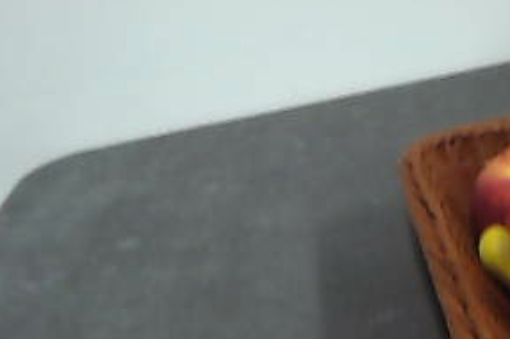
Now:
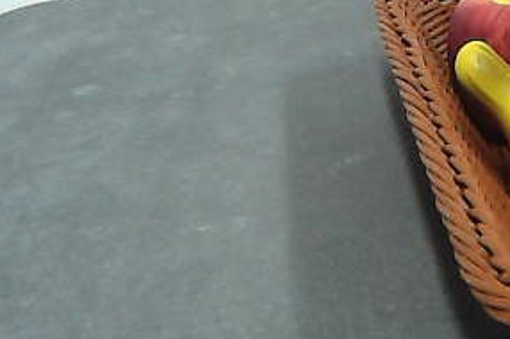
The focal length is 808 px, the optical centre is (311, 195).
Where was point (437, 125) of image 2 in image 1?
[464, 305]
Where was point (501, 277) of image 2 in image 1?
out of view
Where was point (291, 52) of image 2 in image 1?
[321, 202]
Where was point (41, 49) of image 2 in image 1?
[85, 199]
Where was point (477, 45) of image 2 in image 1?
[498, 232]
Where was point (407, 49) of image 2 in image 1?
[432, 220]
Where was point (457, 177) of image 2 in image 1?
out of view
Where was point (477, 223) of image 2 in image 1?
out of view
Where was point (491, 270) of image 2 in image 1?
out of view
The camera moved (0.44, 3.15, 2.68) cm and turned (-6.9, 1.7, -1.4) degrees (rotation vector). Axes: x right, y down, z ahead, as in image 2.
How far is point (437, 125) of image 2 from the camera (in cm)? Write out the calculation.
Same point in image 1: (464, 305)
Lens distortion: small
With the camera's turn undone = (464, 305) rotated by (6.9, -1.7, 1.4) degrees = (436, 210)
Shift in y = 210 - 125 = 85 px
Pixels from centre = 210 - 195 = 15 px
Depth = (focal length × move down - pixels from centre × move ahead) / shift = (808 × 3.15 - 15 × 2.68) / 85 = (2545.2 - 40.2) / 85 = 2505 / 85 = 29.5 cm
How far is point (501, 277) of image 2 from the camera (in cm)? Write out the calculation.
Same point in image 1: out of view, so can't triangulate
Estimated depth ≈ 21.9 cm
